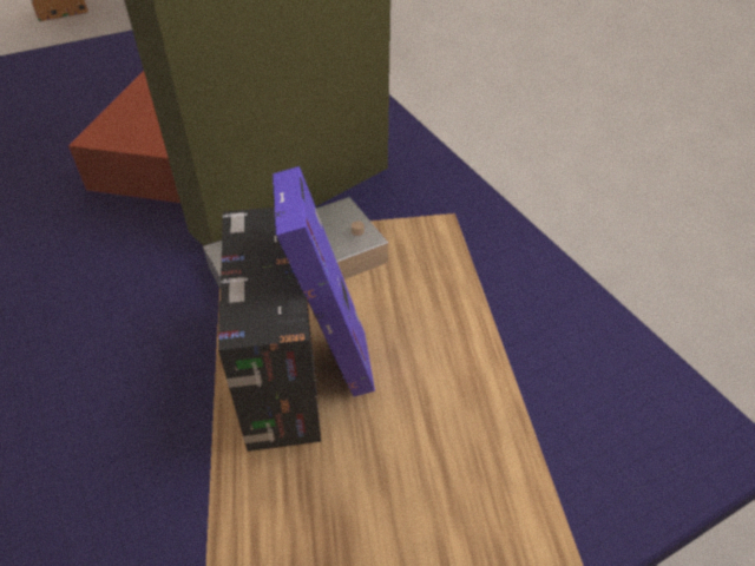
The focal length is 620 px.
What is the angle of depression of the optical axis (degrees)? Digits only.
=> 45
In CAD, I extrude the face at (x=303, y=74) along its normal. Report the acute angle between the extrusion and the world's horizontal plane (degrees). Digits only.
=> 0
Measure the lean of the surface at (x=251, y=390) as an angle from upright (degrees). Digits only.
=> 0
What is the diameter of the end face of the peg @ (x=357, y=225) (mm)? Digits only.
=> 10
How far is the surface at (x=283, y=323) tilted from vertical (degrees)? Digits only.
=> 90
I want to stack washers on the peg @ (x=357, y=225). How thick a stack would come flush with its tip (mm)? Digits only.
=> 6
